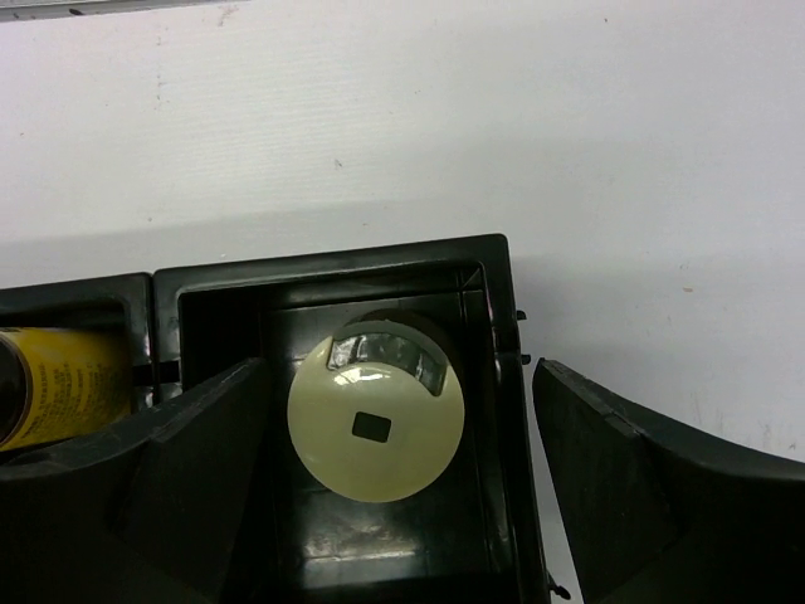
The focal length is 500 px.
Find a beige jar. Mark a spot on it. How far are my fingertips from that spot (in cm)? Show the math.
Where the fingertips would meet: pixel (398, 369), depth ≈ 14.9 cm
Beige jar: pixel (375, 422), depth ≈ 12.8 cm
Forward = object depth − fingertip depth = 12.8 − 14.9 = -2.1 cm
Right of the fingertips ≈ -0.6 cm
Down from the fingertips ≈ 1.1 cm
Distance = √(forward² + right² + down²) = √((-2.1)² + (-0.6)² + 1.1²) = 2.4 cm
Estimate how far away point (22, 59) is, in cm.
26.1
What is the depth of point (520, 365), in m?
0.160
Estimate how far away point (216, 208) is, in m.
0.249
